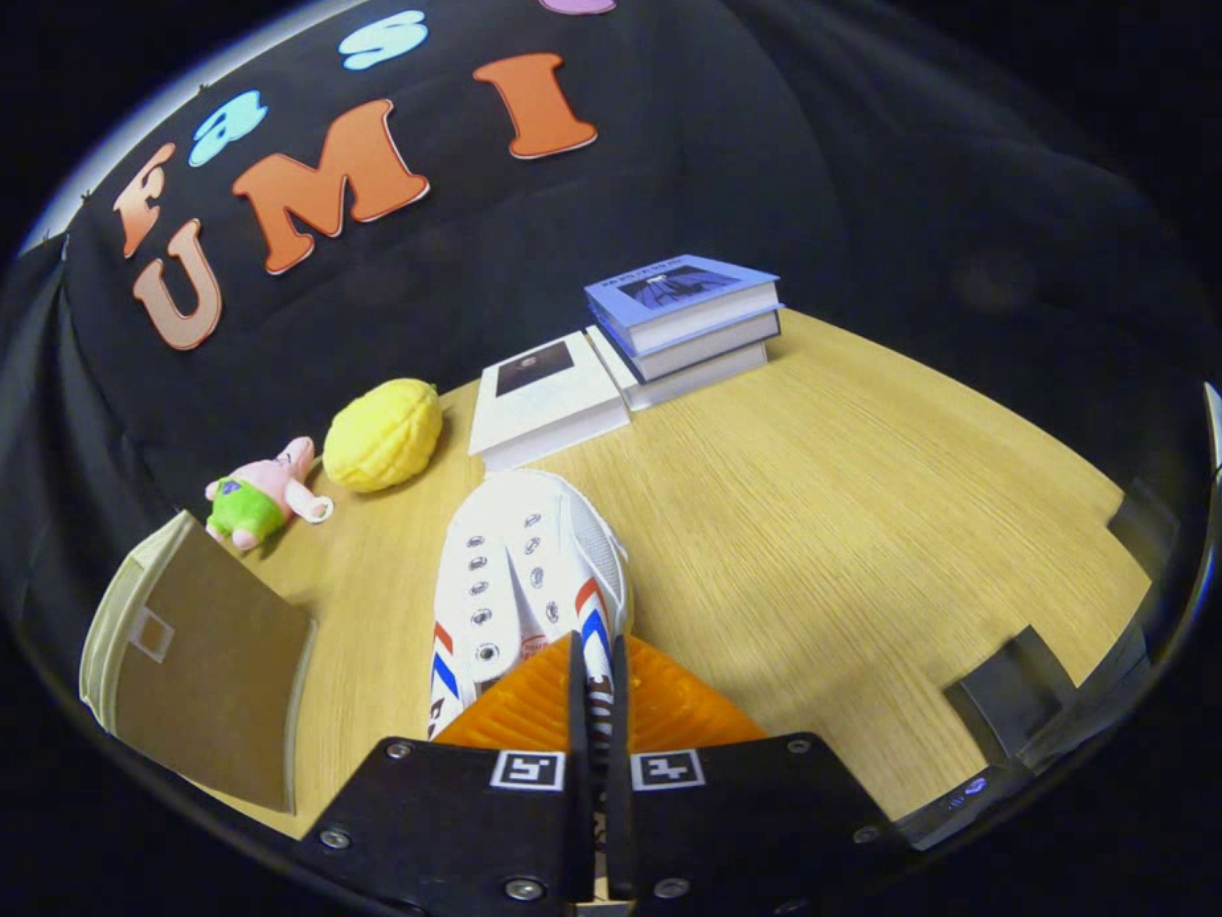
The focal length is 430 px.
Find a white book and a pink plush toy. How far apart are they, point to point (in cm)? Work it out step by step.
White book: pixel (550, 402), depth ≈ 44.1 cm
Pink plush toy: pixel (262, 491), depth ≈ 46.9 cm
Gap across the image ≈ 43.7 cm
Depth gap = 46.9 − 44.1 = 2.8 cm
Distance = √(gap across the image² + depth gap²) = √(43.7² + 2.8²) = 43.8 cm
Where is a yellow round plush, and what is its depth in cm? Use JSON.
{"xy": [385, 429], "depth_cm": 44.2}
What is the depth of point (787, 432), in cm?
32.9
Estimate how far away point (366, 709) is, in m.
0.222
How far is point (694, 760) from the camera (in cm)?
6.3
